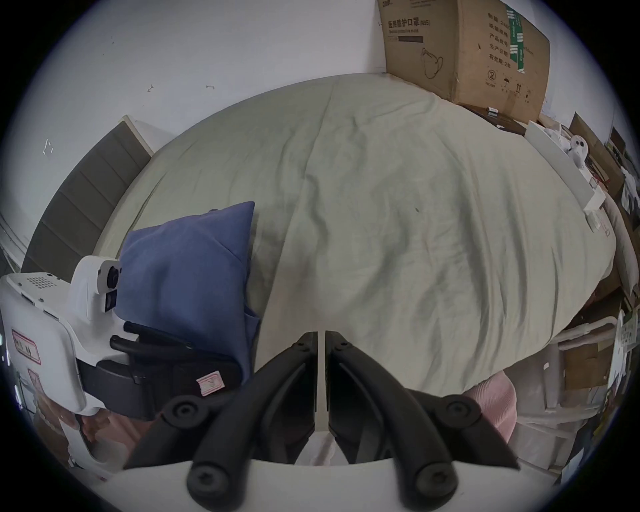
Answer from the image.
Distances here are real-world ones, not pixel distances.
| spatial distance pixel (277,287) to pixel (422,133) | 34.2cm |
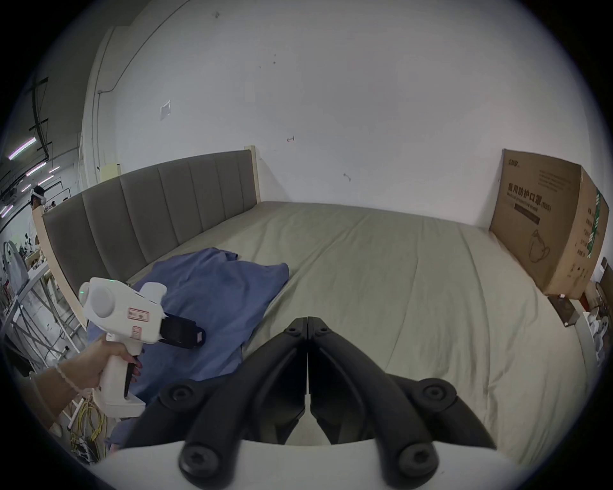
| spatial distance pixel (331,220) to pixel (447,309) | 58.4cm |
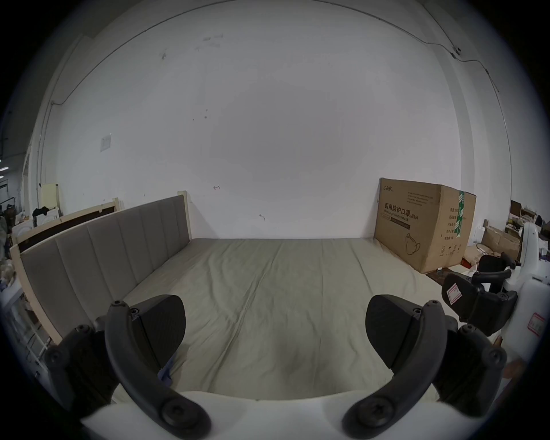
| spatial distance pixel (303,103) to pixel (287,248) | 102.4cm |
